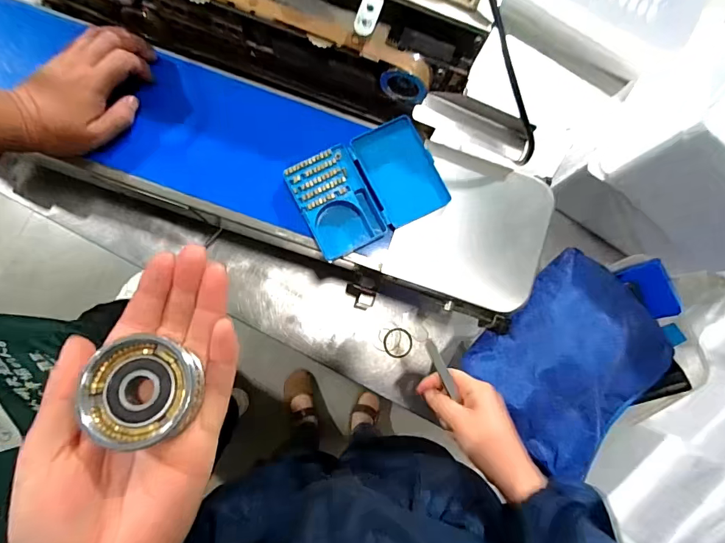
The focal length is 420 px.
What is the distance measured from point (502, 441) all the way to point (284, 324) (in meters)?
0.314

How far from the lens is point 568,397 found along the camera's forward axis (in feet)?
1.476

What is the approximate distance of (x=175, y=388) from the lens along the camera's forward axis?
0.617ft

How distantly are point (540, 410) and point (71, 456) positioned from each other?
16.68 inches

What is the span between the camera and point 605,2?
658 mm

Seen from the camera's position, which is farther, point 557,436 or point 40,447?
point 557,436

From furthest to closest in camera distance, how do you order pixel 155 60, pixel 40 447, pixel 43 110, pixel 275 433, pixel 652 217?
pixel 275 433 → pixel 652 217 → pixel 155 60 → pixel 43 110 → pixel 40 447

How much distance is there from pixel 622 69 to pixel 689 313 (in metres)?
0.882

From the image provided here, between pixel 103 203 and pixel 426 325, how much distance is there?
45.8cm

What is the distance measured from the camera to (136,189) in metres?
0.431

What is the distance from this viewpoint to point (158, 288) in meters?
0.201

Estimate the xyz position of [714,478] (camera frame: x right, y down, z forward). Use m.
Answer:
(0.681, 0.400, 0.802)

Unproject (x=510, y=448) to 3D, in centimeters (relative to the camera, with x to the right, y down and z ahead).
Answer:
(13.4, 16.0, 37.4)

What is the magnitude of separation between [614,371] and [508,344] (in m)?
0.119

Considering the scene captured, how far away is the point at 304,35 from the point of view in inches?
14.95

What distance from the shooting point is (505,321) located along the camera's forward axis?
45.6 centimetres

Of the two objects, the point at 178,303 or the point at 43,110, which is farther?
the point at 43,110

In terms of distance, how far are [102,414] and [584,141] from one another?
700 mm

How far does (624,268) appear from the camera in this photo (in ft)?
1.756

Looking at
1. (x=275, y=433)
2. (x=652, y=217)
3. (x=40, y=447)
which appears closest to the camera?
(x=40, y=447)

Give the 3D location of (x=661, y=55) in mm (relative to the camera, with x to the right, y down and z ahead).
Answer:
(456, -330, 634)

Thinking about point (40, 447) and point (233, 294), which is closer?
point (40, 447)

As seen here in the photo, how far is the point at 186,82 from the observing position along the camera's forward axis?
0.435m
